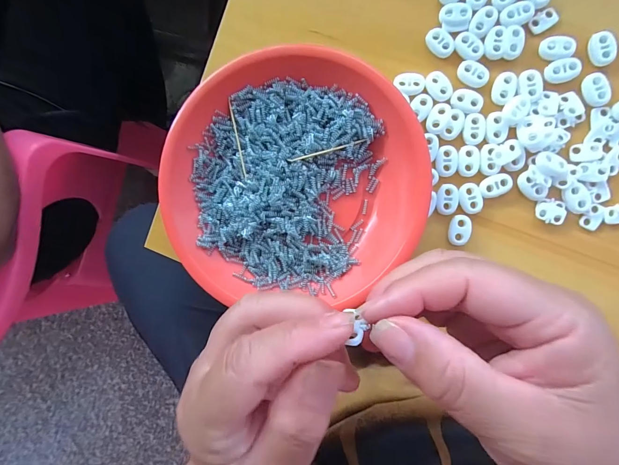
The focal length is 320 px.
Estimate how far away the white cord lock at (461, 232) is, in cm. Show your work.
Edge pixels: (460, 214), (460, 246)
True size: about 2.3 cm
Size in the image = 246 - 214 = 32 px
Distance from the camera = focal length * true size / size in the image = 320 * 2.3 / 32 = 23.0 cm
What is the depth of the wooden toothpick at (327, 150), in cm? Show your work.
Edge pixels: (288, 161), (368, 140)
True size: about 6.2 cm
Size in the image = sqrt((368 - 288)^2 + (161 - 140)^2) = 83 px
Distance from the camera = focal length * true size / size in the image = 320 * 6.2 / 83 = 23.9 cm
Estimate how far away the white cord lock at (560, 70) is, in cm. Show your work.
Edge pixels: (543, 74), (582, 67)
True size: about 2.7 cm
Size in the image = sqrt((582 - 543)^2 + (74 - 67)^2) = 40 px
Distance from the camera = focal length * true size / size in the image = 320 * 2.7 / 40 = 21.6 cm
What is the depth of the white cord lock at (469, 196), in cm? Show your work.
Edge pixels: (470, 182), (470, 214)
True size: about 2.3 cm
Size in the image = 214 - 182 = 32 px
Distance from the camera = focal length * true size / size in the image = 320 * 2.3 / 32 = 23.0 cm
